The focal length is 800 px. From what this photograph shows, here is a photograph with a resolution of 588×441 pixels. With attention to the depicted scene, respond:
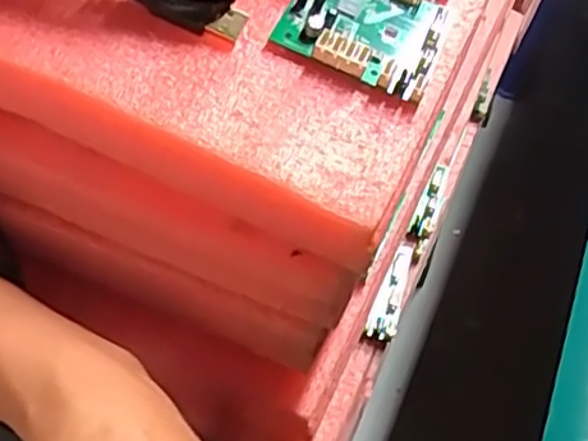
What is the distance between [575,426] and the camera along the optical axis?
0.704 feet

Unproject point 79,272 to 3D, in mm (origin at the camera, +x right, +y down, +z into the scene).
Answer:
(-87, 21, 330)

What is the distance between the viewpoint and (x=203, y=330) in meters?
0.323

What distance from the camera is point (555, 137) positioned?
1375 millimetres

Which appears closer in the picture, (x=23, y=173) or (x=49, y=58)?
(x=49, y=58)

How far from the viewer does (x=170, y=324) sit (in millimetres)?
330

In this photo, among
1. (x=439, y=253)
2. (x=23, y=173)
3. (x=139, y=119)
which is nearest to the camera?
(x=139, y=119)

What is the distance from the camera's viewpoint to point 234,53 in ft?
0.927

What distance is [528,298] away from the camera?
1222 millimetres

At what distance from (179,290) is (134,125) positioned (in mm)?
80

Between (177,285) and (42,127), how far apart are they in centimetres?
7.9

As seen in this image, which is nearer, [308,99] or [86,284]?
[308,99]

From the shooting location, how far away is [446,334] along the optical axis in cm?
122.8

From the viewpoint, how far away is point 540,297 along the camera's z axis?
1220 mm

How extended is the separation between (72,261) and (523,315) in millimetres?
990

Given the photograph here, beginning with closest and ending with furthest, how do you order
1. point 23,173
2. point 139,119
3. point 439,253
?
point 139,119, point 23,173, point 439,253

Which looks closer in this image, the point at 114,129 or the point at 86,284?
the point at 114,129

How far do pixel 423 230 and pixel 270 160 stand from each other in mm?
207

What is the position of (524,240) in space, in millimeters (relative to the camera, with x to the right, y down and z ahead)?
(369, 32, 1269)

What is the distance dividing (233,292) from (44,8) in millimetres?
123

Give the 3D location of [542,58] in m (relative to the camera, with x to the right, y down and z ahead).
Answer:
(0.441, -0.288, 1.384)

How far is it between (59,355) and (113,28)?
113mm

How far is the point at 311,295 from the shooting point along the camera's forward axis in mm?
288
